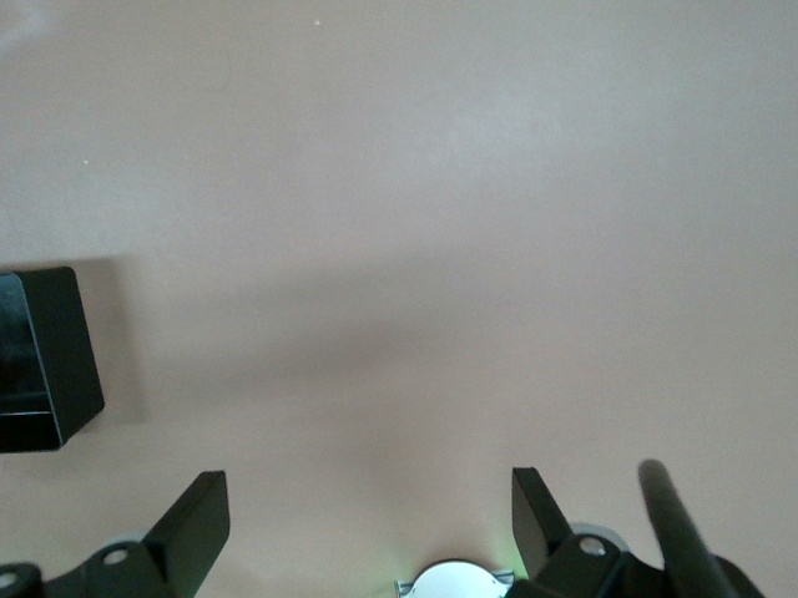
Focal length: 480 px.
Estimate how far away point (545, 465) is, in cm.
71.2
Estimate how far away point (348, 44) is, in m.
0.60
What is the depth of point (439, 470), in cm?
72.7
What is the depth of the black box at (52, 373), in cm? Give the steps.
True size ≈ 24.1 cm
Opposite edges: (52, 268), (52, 449)
Apparent size = 449 − 268 = 181 px
Depth = focal length × true size ÷ apparent size = 480 × 24.1 ÷ 181 = 63.9 cm
